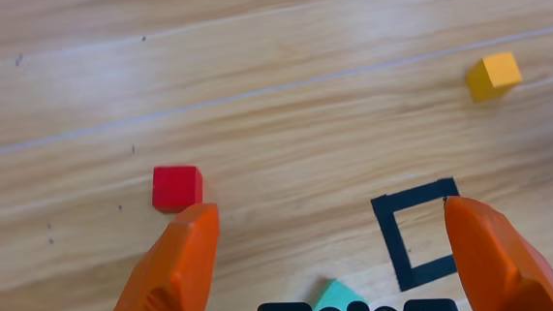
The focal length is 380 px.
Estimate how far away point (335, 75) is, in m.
0.451
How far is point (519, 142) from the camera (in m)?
0.456
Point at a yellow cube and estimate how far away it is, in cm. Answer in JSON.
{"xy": [496, 74], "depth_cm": 42.7}
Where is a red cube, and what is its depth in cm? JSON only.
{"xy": [177, 184], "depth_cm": 36.0}
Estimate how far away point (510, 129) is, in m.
0.459
